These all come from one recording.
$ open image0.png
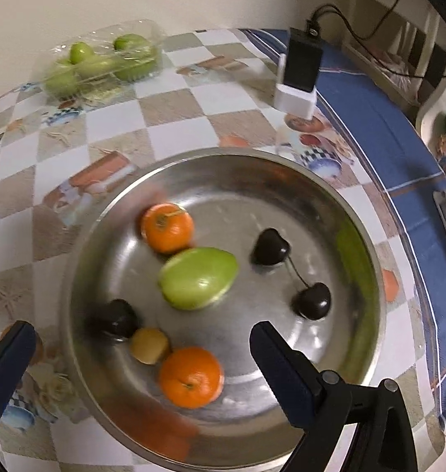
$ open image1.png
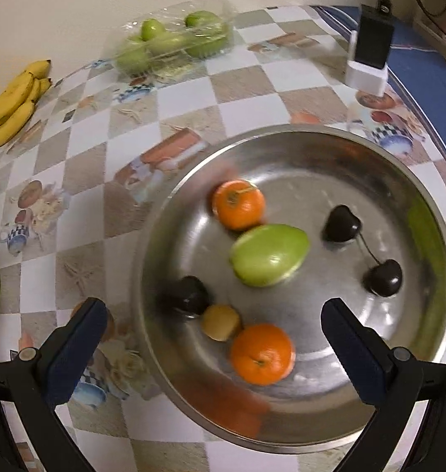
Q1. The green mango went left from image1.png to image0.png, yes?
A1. Yes.

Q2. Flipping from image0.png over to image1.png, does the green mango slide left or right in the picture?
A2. Right.

